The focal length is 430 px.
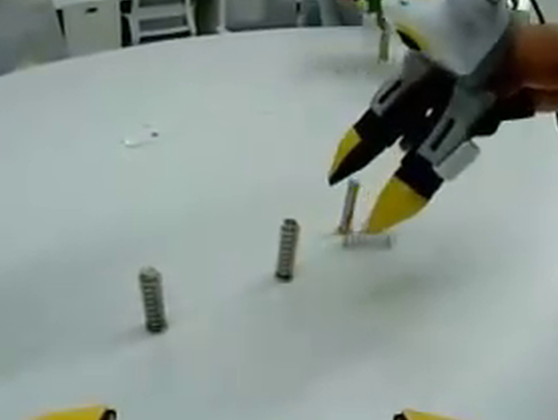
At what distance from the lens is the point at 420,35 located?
0.760 feet

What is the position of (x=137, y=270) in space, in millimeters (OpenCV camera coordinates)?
(-124, 53, 356)

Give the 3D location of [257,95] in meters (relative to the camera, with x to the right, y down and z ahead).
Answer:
(-0.038, -0.210, 0.758)

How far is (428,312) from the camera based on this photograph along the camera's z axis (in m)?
0.340

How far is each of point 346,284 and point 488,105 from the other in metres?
0.193

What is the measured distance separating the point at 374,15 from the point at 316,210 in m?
0.712

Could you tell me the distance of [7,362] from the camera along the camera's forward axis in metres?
0.255

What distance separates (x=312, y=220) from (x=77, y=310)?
24.7cm

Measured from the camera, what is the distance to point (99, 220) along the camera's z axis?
1.351 ft

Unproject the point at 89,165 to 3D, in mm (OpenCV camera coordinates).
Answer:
(-242, -58, 504)

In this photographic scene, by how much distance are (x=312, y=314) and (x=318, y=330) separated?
18mm

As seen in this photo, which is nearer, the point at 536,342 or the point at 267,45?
the point at 536,342

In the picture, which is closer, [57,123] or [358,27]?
[57,123]

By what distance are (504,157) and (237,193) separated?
455mm

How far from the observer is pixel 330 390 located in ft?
0.892

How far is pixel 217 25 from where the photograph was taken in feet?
9.255

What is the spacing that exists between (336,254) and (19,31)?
1.223m

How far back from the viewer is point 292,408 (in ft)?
0.848

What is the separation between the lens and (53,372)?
0.844 ft

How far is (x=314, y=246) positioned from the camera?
1.324 ft

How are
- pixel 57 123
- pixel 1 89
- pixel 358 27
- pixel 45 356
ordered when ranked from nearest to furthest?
pixel 45 356 < pixel 57 123 < pixel 1 89 < pixel 358 27

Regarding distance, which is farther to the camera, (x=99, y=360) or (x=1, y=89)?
(x=1, y=89)

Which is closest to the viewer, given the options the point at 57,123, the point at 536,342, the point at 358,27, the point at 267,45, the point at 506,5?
the point at 506,5
